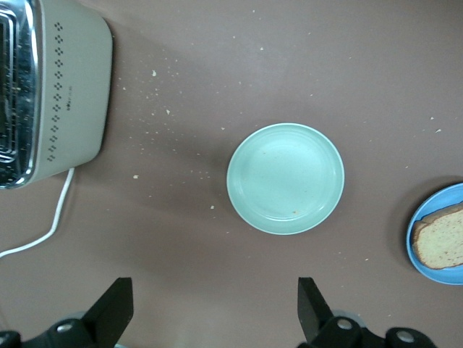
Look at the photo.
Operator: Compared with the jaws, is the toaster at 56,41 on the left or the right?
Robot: left
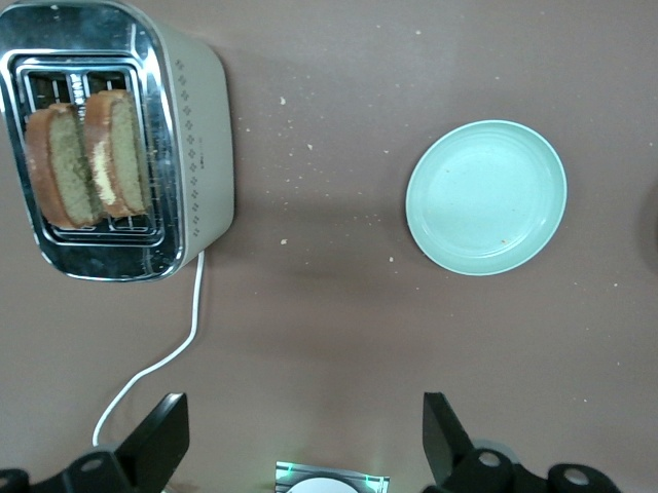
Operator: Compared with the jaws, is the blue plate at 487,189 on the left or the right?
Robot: right
